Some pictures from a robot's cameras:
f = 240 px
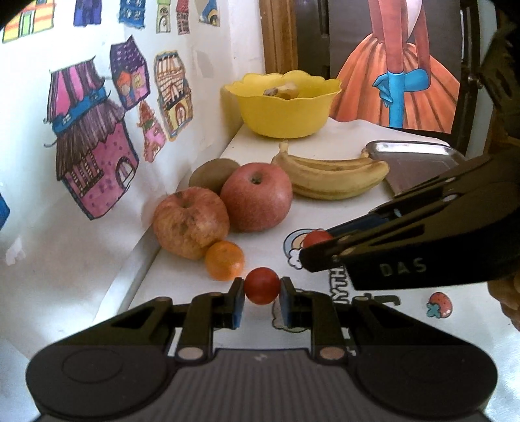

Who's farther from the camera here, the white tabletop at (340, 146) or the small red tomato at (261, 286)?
white tabletop

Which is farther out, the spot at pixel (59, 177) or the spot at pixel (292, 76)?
spot at pixel (292, 76)

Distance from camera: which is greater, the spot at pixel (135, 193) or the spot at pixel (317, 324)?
spot at pixel (135, 193)

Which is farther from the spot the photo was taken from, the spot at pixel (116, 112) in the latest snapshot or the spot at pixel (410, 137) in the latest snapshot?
spot at pixel (410, 137) in the latest snapshot

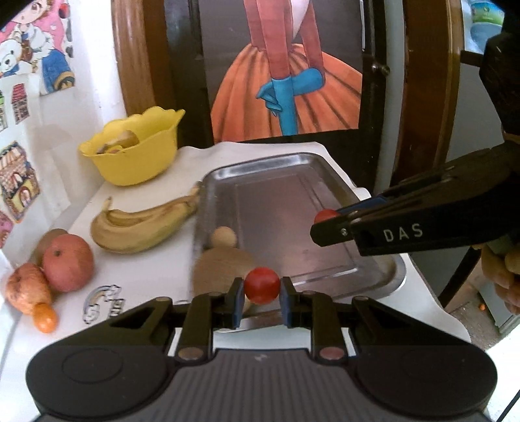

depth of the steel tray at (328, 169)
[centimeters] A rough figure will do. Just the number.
36

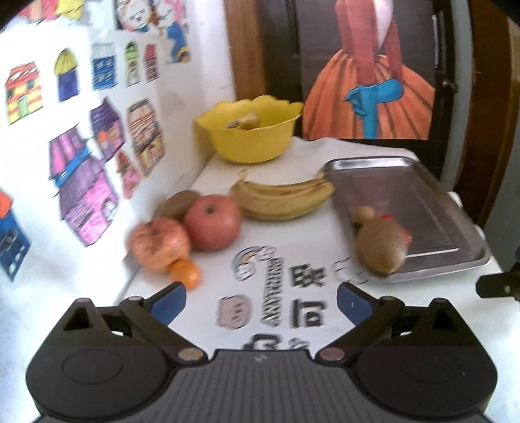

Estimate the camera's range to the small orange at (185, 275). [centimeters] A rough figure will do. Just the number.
24

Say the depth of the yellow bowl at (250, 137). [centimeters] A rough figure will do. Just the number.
41

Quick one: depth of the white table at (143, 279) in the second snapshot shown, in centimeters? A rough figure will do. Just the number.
24

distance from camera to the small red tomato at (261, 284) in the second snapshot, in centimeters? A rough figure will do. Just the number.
14

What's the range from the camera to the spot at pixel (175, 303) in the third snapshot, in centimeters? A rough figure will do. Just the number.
12

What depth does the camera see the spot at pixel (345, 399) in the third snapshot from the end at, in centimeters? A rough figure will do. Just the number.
4

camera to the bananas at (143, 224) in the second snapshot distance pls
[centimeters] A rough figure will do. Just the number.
26

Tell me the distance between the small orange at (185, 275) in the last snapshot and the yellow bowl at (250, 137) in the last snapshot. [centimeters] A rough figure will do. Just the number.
28

